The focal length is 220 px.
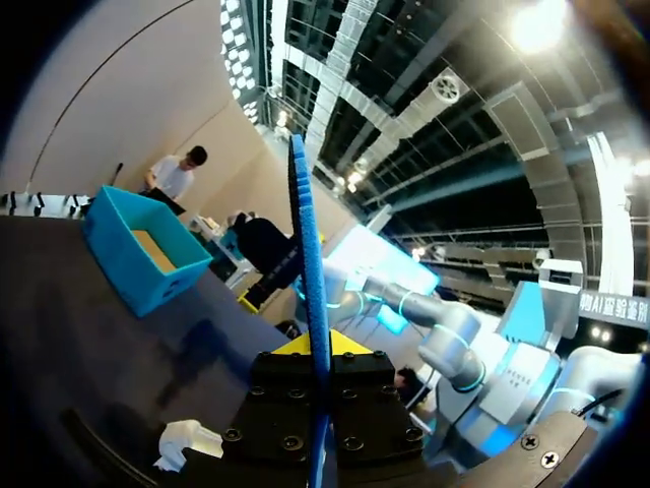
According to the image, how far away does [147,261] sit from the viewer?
32.3 centimetres

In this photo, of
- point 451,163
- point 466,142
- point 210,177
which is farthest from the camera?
point 451,163

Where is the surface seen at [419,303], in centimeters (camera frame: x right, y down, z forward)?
(28.3, 15.9, 57.1)

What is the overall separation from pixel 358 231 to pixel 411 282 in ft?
2.564

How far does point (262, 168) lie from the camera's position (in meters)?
2.495

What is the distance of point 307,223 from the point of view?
8.3 cm

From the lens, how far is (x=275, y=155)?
252.0cm

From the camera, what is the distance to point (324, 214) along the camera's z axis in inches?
100.57

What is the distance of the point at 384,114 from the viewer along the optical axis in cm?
344.7

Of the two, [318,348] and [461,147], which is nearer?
[318,348]

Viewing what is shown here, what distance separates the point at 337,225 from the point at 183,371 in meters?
2.327

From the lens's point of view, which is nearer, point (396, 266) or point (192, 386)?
point (192, 386)

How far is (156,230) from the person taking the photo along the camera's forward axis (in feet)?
2.080

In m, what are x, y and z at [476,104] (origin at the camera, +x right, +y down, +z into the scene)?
(2.511, -2.367, 2.216)

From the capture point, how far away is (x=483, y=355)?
20.07 inches

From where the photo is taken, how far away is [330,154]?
6530 millimetres

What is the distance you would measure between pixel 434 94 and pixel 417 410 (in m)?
4.407

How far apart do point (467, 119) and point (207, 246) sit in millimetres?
4403

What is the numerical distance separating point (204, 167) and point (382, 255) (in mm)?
2219

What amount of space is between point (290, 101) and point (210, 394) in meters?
6.972

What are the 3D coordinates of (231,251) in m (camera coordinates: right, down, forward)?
(-0.869, 0.023, 1.901)

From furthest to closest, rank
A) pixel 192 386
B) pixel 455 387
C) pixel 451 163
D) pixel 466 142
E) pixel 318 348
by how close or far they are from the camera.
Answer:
pixel 451 163, pixel 466 142, pixel 455 387, pixel 192 386, pixel 318 348

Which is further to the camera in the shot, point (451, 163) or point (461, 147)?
point (451, 163)
